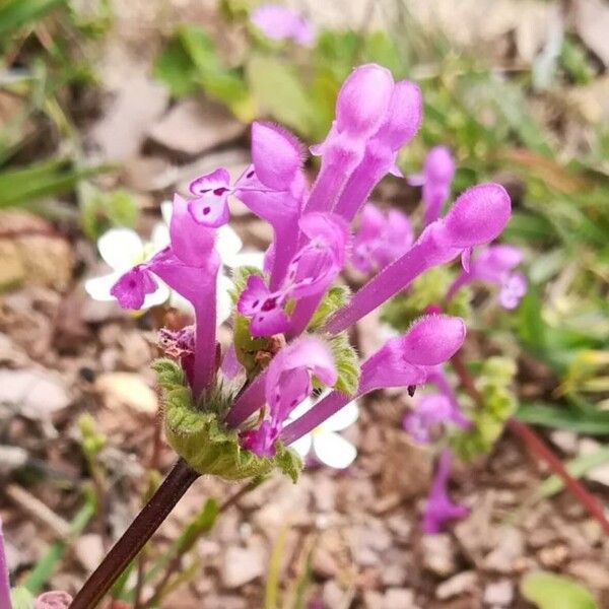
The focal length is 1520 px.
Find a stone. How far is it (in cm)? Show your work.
Location: (195, 127)
Opposite edges: (148, 132), (241, 123)
Size in the image = √((241 - 148)² + (132 - 123)²) = 93 px
Physical size ≈ 1.5 cm
Distance = focal length × physical size / size in the image = 1520 × 1.5 / 93 = 24.5 cm
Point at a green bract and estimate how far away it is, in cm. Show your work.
Location: (212, 432)
Opposite edges: (152, 366), (294, 481)
Size in the image = √((294 - 152)² + (481 - 366)²) = 183 px
Physical size ≈ 1.3 cm
Distance = focal length × physical size / size in the image = 1520 × 1.3 / 183 = 10.8 cm
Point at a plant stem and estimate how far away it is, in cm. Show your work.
Location: (136, 535)
Opposite edges: (78, 608), (189, 466)
Size in the image = √((189 - 78)² + (608 - 466)²) = 180 px
Physical size ≈ 1.4 cm
Distance = focal length × physical size / size in the image = 1520 × 1.4 / 180 = 11.8 cm
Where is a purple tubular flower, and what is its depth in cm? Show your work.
Location: (187, 280)
Opposite edges: (175, 197), (203, 390)
Size in the image = √((203 - 175)² + (390 - 197)²) = 195 px
Physical size ≈ 1.5 cm
Distance = focal length × physical size / size in the image = 1520 × 1.5 / 195 = 11.7 cm
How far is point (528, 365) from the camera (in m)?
0.23
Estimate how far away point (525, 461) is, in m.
0.22
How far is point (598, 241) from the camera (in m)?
0.24
